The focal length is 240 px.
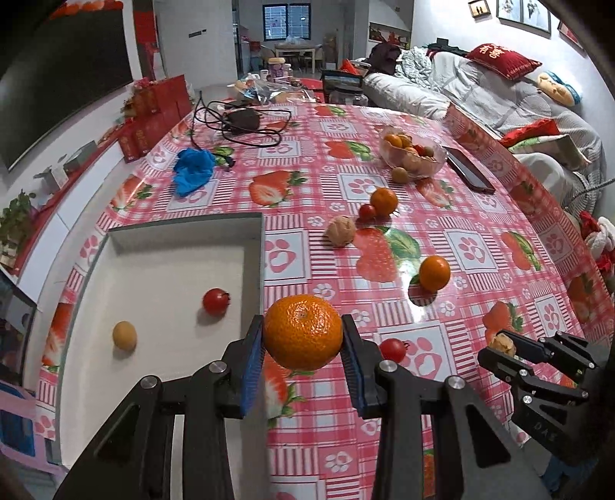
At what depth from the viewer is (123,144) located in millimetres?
1449

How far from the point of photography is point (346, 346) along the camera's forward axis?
0.314 feet

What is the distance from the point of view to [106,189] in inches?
50.48

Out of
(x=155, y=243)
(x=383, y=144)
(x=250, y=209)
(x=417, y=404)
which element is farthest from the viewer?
(x=383, y=144)

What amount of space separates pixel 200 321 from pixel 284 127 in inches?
17.30

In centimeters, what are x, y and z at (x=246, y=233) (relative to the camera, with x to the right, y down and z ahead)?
(-5.9, -3.2, 24.7)

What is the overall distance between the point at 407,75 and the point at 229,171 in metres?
2.629

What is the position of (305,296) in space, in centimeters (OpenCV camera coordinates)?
(0.2, 1.6, 11.0)

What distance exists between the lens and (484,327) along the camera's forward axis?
0.610 ft

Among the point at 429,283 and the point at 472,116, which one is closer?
the point at 429,283

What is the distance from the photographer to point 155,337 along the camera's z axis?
0.596ft

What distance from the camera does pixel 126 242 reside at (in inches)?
9.38

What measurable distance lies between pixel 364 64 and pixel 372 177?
2456 millimetres

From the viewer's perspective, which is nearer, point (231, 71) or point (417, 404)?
point (417, 404)

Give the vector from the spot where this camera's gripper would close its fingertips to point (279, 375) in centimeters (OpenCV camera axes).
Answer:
(-1.7, 5.4, 4.1)

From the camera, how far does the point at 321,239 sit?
0.839ft

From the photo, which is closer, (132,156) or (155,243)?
(155,243)

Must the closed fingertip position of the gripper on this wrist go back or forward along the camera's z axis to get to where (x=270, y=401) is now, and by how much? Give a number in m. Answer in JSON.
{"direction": "forward", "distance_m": 0.028}

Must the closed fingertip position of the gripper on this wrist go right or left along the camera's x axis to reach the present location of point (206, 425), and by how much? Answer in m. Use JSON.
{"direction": "left", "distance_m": 0.026}

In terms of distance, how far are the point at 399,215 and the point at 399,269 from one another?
8.9 cm

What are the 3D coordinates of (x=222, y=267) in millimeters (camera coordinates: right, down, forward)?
(-81, 4, 231)

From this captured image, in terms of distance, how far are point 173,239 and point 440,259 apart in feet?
0.942

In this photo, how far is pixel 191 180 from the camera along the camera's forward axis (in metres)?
0.322

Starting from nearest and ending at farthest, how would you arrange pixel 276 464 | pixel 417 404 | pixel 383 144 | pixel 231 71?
1. pixel 417 404
2. pixel 276 464
3. pixel 383 144
4. pixel 231 71

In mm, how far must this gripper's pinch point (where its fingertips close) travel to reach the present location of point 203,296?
104

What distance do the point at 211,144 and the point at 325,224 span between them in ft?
1.094

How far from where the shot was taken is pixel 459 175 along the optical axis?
364 mm
